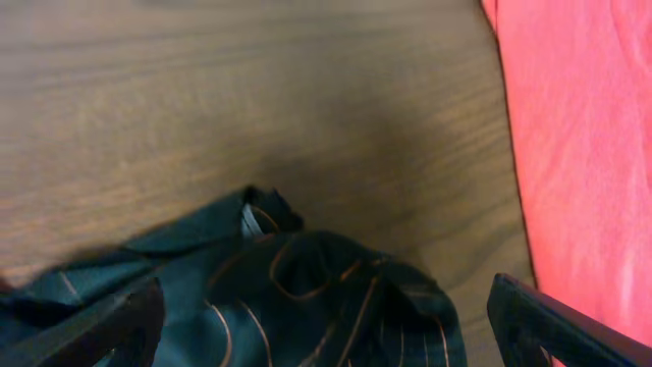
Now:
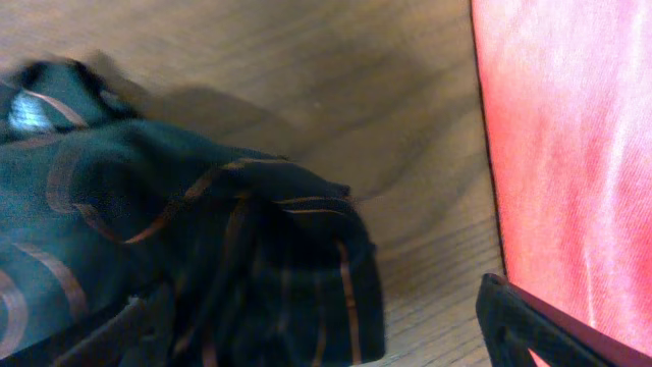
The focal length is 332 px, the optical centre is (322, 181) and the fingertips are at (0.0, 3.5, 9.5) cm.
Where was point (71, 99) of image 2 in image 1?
[273, 213]
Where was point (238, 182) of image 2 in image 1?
[374, 272]
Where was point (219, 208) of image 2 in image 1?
[361, 287]
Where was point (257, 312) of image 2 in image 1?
[379, 359]
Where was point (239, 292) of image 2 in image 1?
[371, 345]
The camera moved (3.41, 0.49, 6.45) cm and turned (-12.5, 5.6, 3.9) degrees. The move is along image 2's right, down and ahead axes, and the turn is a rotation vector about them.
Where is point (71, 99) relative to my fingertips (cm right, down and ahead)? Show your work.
Same point in image 1: (273, 213)
Lens distortion: small
Without the rotation = (273, 213) rotated by (12.5, -5.6, -3.9) degrees = (239, 145)
Shift in x = 239 - 71 = 168 px
Pixels from centre = 239 - 322 = -83 px
Depth = (focal length * move right - pixels from centre * move ahead) / shift = (332 * 3.41 - (-83) * 6.45) / 168 = (1132.12 - (-535.35)) / 168 = 1667.47 / 168 = 9.9 cm
Right of the camera = (x - centre x) * depth / focal length = (71 - 322) * 9.9 / 332 = -7.5 cm
Down from the camera = (y - centre y) * depth / focal length = (99 - 181) * 9.9 / 332 = -2.4 cm
From the fingertips = (right, down, depth) - fingertips = (-7.5, -2.4, 9.9) - (0.0, 3.5, 9.5) = (-7.5, -5.9, 0.4) cm
Between the fingers? no
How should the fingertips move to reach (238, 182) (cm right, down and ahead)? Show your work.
Same point in image 1: (374, 272)
Lens distortion: small
Without the rotation = (374, 272) rotated by (12.5, -5.6, -3.9) degrees = (343, 194)
Shift in x = 343 - 238 = 105 px
Pixels from centre = 343 - 322 = 21 px
Depth = (focal length * move right - pixels from centre * move ahead) / shift = (332 * 3.41 - 21 * 6.45) / 105 = (1132.12 - 135.45) / 105 = 996.67 / 105 = 9.5 cm
Right of the camera = (x - centre x) * depth / focal length = (238 - 322) * 9.5 / 332 = -2.4 cm
Down from the camera = (y - centre y) * depth / focal length = (182 - 181) * 9.5 / 332 = 0.0 cm
From the fingertips = (right, down, depth) - fingertips = (-2.4, 0.0, 9.5) - (0.0, 3.5, 9.5) = (-2.4, -3.5, 0.0) cm
Between the fingers? no
